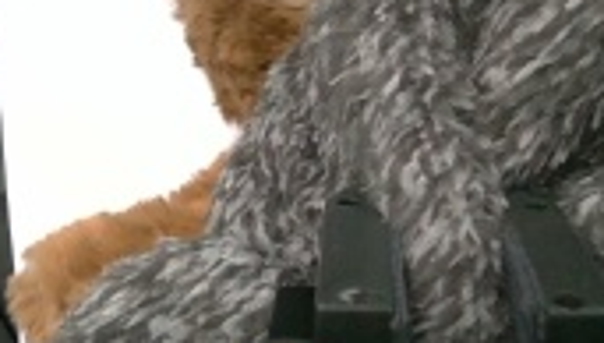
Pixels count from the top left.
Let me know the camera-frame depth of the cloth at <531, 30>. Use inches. about 4.2 inches
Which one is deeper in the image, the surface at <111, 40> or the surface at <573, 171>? the surface at <111, 40>
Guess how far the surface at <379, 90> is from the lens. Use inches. about 4.1 inches
